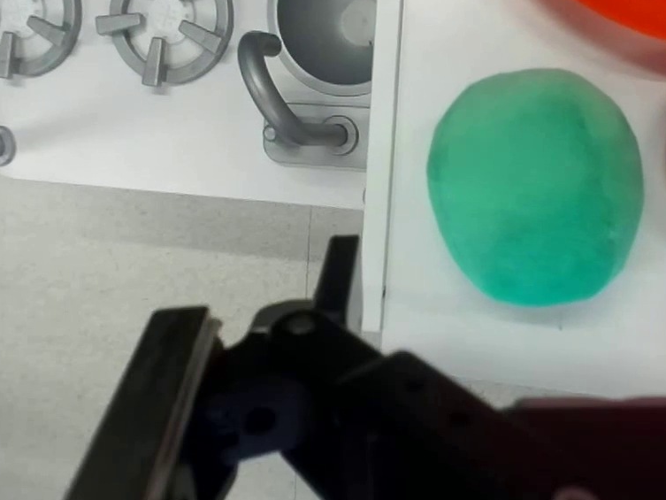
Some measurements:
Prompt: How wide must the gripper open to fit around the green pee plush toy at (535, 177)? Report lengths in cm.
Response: 5.9 centimetres

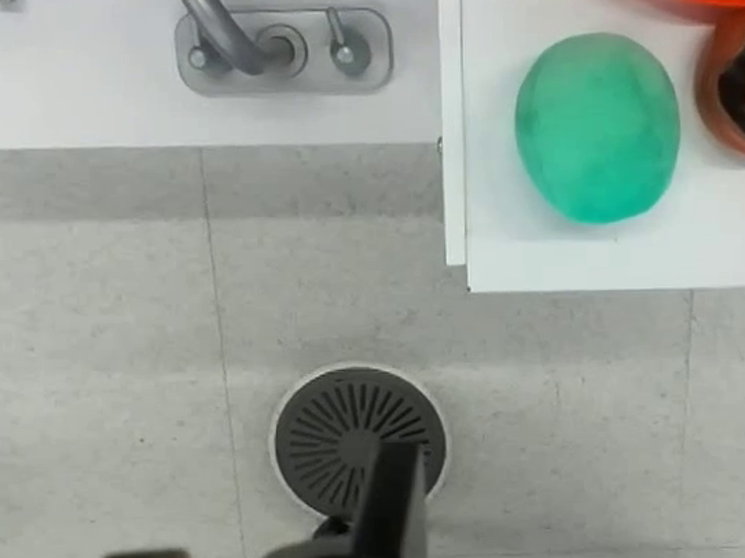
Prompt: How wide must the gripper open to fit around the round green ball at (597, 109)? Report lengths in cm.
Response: 5.9 centimetres

